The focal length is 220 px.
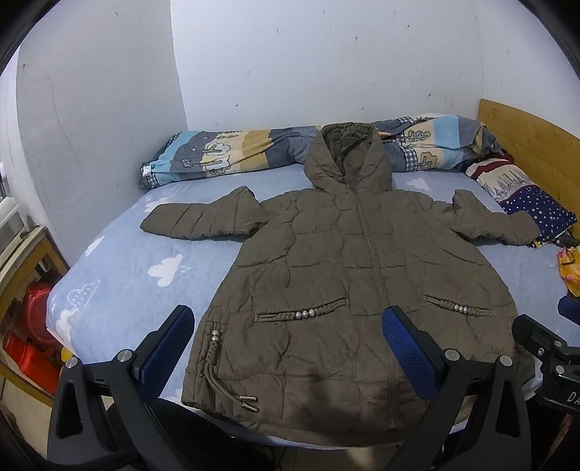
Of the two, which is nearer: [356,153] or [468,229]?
[468,229]

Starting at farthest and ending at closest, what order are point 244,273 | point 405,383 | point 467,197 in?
point 467,197, point 244,273, point 405,383

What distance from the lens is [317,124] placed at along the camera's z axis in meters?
1.157

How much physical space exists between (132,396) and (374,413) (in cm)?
24.9

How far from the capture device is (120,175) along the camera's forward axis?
0.736 metres

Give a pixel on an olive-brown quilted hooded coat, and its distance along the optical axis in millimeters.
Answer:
(336, 275), 356 millimeters

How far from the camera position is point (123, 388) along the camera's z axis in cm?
4.5

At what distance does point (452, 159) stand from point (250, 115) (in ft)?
3.602

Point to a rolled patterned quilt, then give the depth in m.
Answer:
[232, 152], 0.856 m

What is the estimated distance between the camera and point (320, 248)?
1.341ft

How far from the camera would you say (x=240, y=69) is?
0.979m

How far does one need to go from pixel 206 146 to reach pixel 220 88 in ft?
1.689

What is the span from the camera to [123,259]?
0.489 meters

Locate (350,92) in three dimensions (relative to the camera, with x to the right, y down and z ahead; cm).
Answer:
(34.4, -84.1, 101.2)

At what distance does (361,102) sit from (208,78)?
3.002 feet

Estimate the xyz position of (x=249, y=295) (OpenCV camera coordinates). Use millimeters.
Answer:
(-61, 80, 334)

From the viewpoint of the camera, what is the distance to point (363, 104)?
1040 millimetres

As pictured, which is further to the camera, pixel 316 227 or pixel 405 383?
pixel 316 227

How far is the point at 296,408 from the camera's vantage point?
0.675ft
